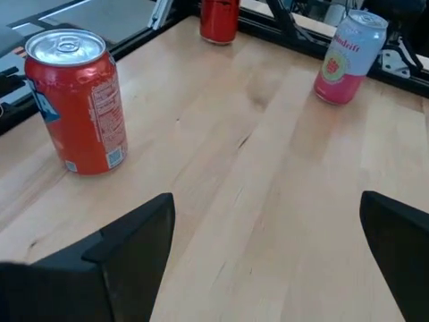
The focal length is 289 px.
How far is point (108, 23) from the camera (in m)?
2.182
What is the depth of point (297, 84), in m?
0.465
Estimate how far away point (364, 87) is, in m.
0.499
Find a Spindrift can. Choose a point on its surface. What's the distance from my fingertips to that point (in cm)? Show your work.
Where the fingertips would meet: pixel (263, 210), depth ≈ 10.9 cm
Spindrift can: pixel (350, 57), depth ≈ 38.5 cm
Forward = object depth - fingertip depth = 38.5 - 10.9 = 27.6 cm
Right of the fingertips ≈ 14.4 cm
Down from the fingertips ≈ -15.9 cm
Distance = sqrt(forward^2 + right^2 + down^2) = sqrt(27.6^2 + 14.4^2 + (-15.9)^2) = 35.0 cm
